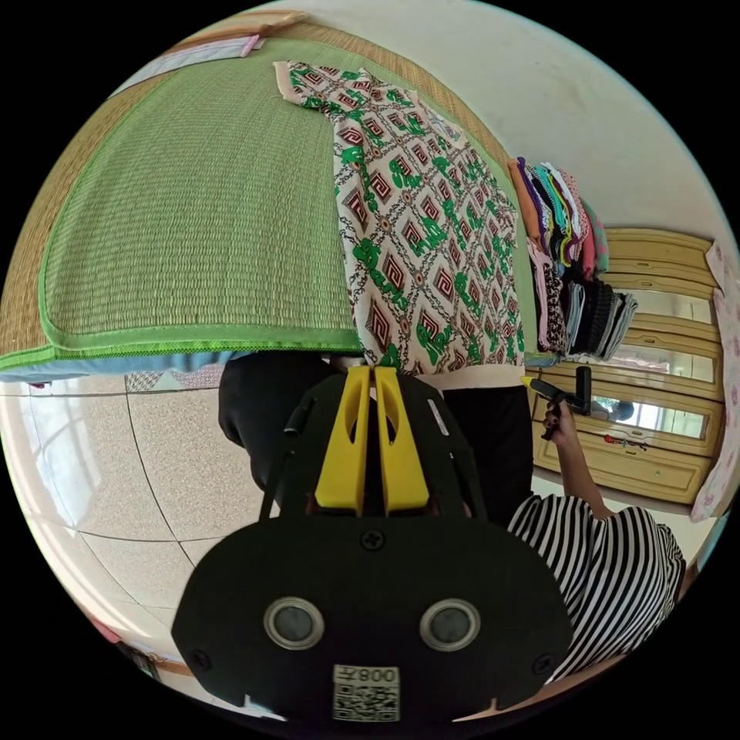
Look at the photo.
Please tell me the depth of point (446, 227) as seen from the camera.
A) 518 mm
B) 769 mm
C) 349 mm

C

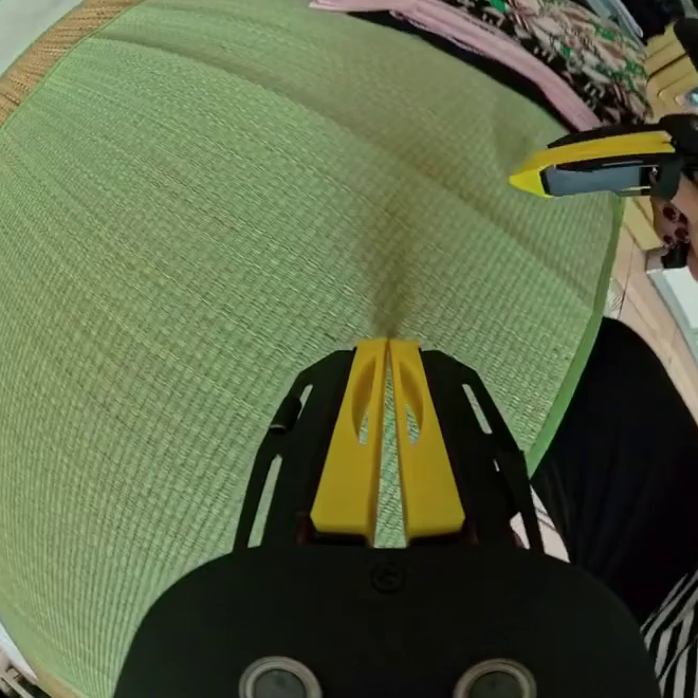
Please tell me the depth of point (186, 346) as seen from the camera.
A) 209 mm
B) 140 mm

A

